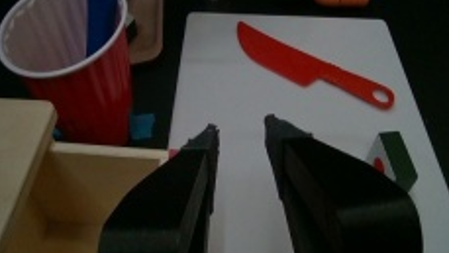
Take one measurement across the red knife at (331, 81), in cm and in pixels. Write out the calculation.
Physical size ~ 17.1 cm
Opposite edges: (239, 40), (390, 107)
Size in pixels = sqrt((390 - 239)**2 + (107 - 40)**2) = 165 px
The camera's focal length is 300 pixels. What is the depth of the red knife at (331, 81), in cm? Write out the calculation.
Distance = focal length * physical size / size in pixels = 300 * 17.1 / 165 = 31.1 cm
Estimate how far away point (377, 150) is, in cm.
25.7
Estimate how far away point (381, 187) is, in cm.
7.9
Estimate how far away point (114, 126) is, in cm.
26.1
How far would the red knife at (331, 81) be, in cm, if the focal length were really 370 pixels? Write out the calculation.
Distance = focal length * physical size / size in pixels = 370 * 17.1 / 165 = 38.3 cm
